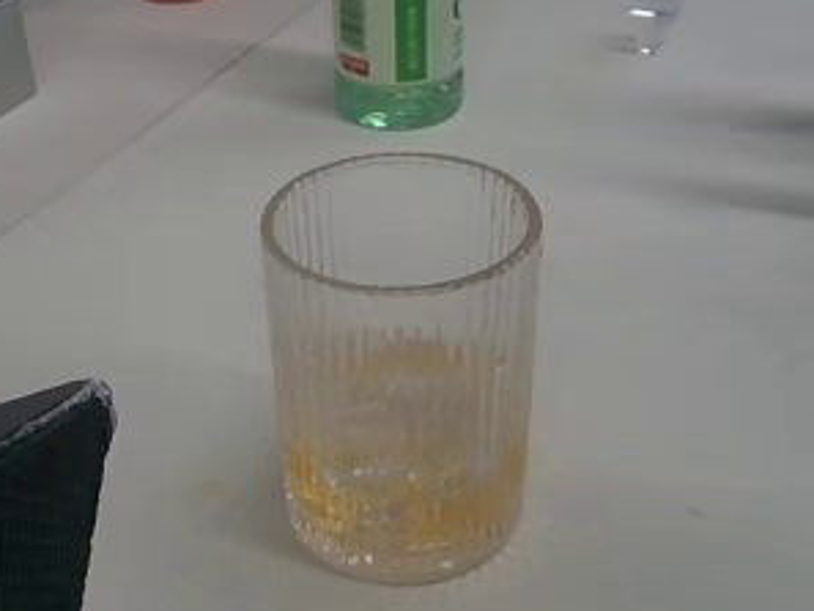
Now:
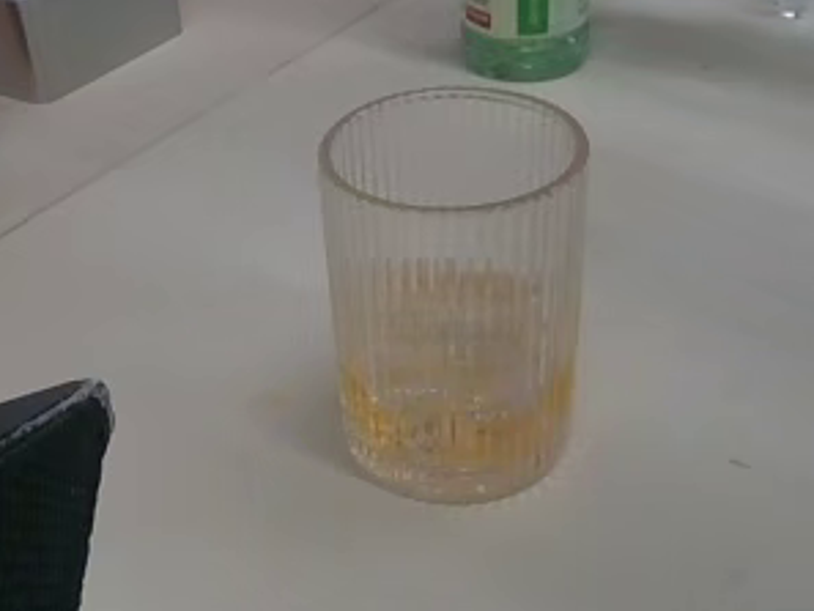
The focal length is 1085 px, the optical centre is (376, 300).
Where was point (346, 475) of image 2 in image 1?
[299, 564]
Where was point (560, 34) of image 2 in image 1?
[436, 80]
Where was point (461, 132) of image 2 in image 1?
[395, 198]
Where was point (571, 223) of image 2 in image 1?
[529, 288]
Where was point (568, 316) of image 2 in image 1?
[524, 380]
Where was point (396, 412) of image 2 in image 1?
[356, 496]
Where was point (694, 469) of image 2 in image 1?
[650, 521]
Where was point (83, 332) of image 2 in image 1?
out of view
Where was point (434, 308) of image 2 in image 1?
[399, 387]
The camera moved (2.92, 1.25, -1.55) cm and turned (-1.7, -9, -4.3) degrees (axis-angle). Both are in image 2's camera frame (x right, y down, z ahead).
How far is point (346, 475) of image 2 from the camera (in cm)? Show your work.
In image 1: (299, 564)
Lens distortion: small
Corrected for the turn = (299, 564) rotated by (1.7, 9, 4.3) degrees = (451, 530)
Disparity in x = 451 - 346 = 105 px
Pixels from centre = 451 - 376 = 75 px
Depth = (focal length · move right - pixels from centre · move ahead) / disparity = (1085 · 2.92 - 75 · (-1.55)) / 105 = (3168.2 - (-116.25)) / 105 = 3284.45 / 105 = 31.3 cm
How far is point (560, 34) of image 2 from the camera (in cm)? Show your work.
In image 1: (436, 80)
Lens distortion: small
Corrected for the turn = (436, 80) rotated by (1.7, 9, 4.3) degrees = (629, 53)
Disparity in x = 629 - 560 = 69 px
Pixels from centre = 629 - 376 = 253 px
Depth = (focal length · move right - pixels from centre · move ahead) / disparity = (1085 · 2.92 - 253 · (-1.55)) / 69 = (3168.2 - (-392.15)) / 69 = 3560.35 / 69 = 51.6 cm
